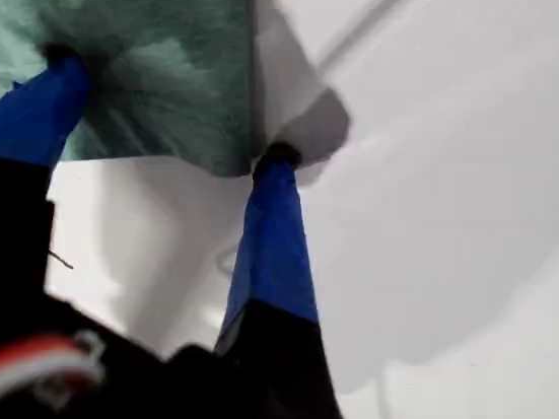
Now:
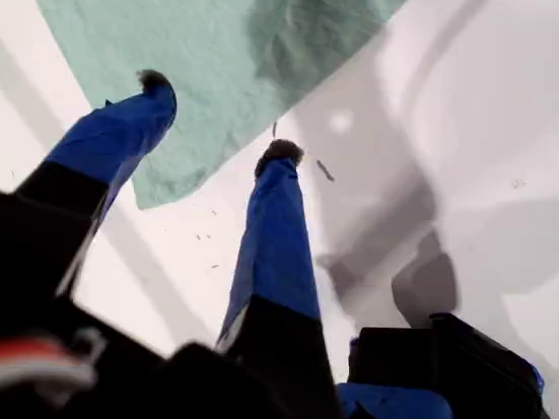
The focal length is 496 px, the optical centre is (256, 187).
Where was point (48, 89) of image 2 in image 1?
out of view
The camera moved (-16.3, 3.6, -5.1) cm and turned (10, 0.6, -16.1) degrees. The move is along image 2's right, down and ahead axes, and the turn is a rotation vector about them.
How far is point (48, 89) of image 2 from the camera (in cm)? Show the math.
In image 1: out of view, so can't triangulate
Estimated depth ≈ 34.2 cm
